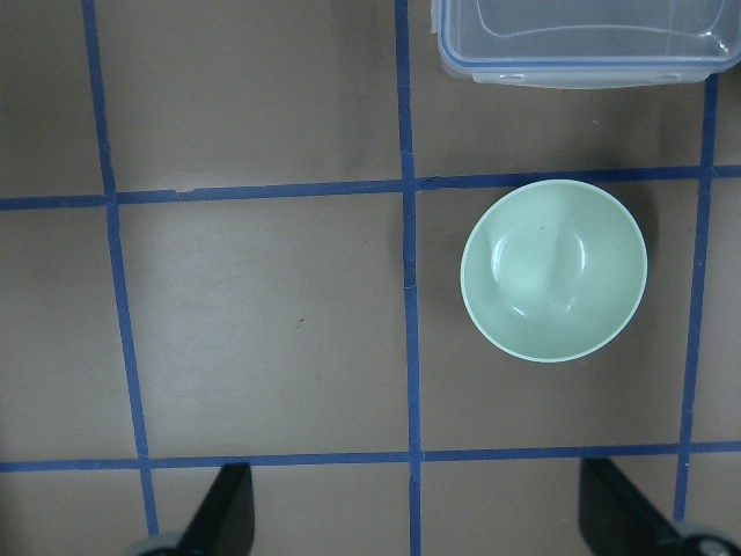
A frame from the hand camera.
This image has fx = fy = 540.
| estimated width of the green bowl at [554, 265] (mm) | 133 |
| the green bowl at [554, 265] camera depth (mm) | 441 |
